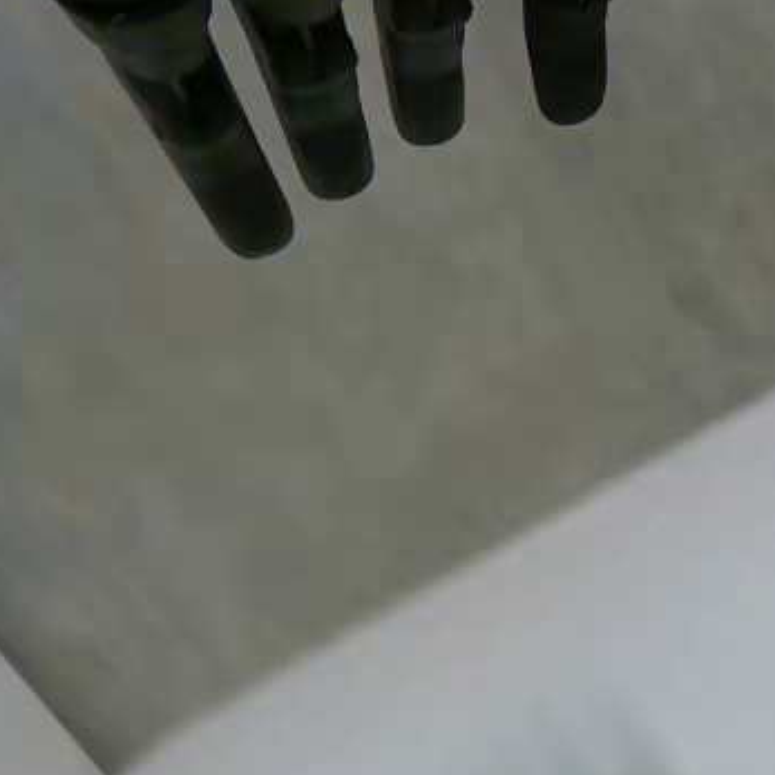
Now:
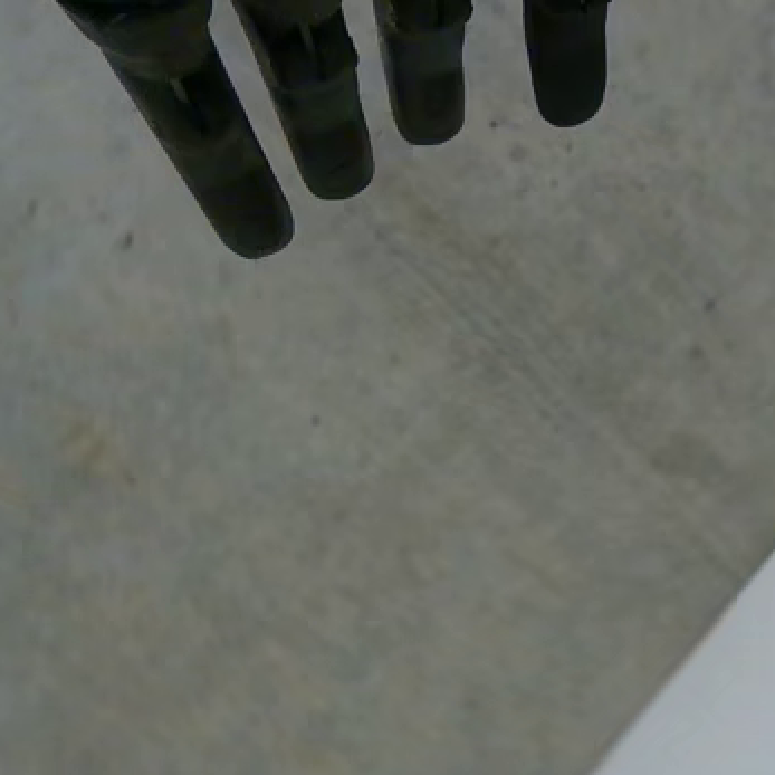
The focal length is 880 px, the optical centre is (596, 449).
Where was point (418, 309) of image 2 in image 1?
[517, 75]
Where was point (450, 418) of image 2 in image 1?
[510, 188]
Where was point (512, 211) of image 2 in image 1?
[634, 14]
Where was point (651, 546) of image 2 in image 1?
[640, 365]
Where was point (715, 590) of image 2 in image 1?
[679, 423]
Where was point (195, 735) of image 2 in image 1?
[205, 381]
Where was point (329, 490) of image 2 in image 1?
[384, 212]
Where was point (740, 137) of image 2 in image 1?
out of view
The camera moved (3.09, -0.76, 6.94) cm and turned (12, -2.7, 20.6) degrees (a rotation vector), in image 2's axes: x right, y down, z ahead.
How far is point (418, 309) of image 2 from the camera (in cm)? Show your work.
Match in image 1: (517, 75)
Lens distortion: small
Corrected for the turn = (517, 75) rotated by (-12, 2.7, -20.6) degrees = (475, 316)
Disparity in x = 475 − 418 = 57 px
Pixels from centre = 475 − 596 = -121 px
Depth = (focal length × move right − pixels from centre × move ahead) / disparity = (880 × 3.09 − (-121) × 6.94) / 57 = (2719.2 − (-839.74)) / 57 = 3558.94 / 57 = 62.4 cm
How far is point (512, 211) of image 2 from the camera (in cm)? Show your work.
Match in image 1: (634, 14)
Lens distortion: small
Corrected for the turn = (634, 14) rotated by (-12, 2.7, -20.6) degrees = (558, 227)
Disparity in x = 558 − 512 = 46 px
Pixels from centre = 558 − 596 = -38 px
Depth = (focal length × move right − pixels from centre × move ahead) / disparity = (880 × 3.09 − (-38) × 6.94) / 46 = (2719.2 − (-263.72)) / 46 = 2982.92 / 46 = 64.8 cm
